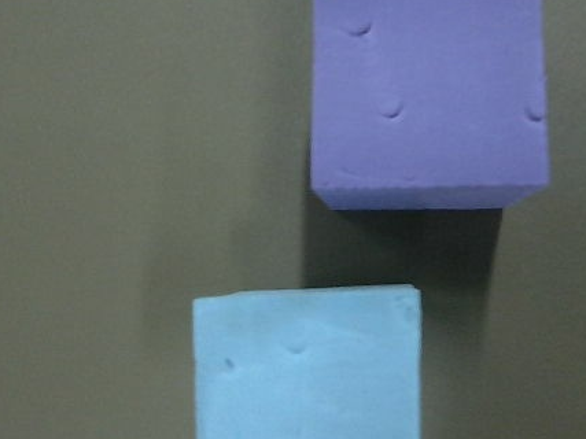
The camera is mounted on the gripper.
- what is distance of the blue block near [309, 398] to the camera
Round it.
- 0.17 m
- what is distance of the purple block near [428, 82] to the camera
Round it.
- 0.16 m
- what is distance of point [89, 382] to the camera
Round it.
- 0.23 m
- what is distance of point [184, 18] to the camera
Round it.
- 0.24 m
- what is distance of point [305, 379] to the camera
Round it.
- 0.17 m
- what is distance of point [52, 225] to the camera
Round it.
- 0.24 m
